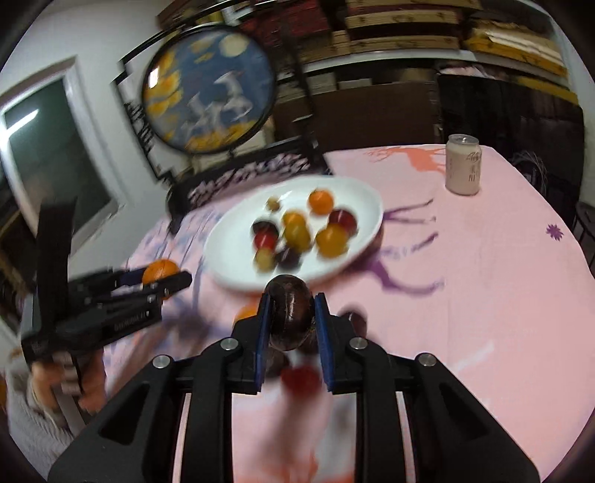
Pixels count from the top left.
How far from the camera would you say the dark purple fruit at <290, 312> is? 0.115 m
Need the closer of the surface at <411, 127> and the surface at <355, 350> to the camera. the surface at <355, 350>
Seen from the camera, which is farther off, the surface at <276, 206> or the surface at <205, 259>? the surface at <276, 206>
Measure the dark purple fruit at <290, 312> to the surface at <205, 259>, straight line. 0.210 m
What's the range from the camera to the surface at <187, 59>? 0.319 m
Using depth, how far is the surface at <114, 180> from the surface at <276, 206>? 1.250 m
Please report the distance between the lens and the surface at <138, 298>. 0.132 m
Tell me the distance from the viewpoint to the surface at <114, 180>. 1.012 m
